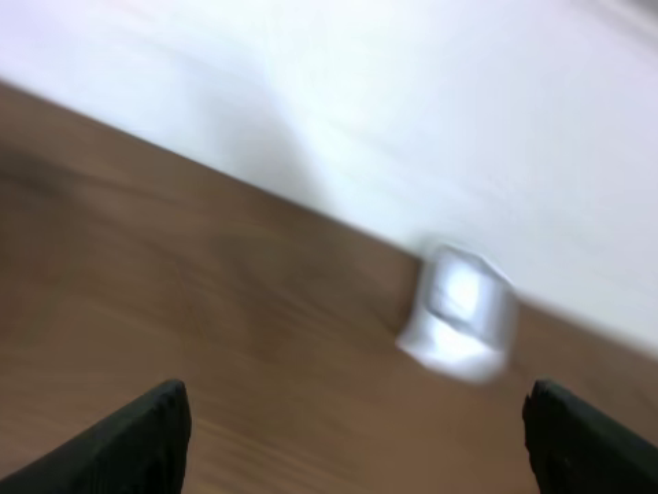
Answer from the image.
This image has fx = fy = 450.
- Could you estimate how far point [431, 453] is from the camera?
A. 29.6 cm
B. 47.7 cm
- B. 47.7 cm
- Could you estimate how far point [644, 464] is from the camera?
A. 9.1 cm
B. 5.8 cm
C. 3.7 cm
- B. 5.8 cm
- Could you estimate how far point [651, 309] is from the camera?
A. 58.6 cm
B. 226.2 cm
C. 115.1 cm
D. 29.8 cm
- A. 58.6 cm
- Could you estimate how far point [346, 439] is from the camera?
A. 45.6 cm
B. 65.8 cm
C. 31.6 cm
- A. 45.6 cm
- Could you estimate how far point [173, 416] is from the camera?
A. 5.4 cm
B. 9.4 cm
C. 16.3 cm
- B. 9.4 cm
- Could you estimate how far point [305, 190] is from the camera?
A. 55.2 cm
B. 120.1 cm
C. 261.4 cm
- A. 55.2 cm
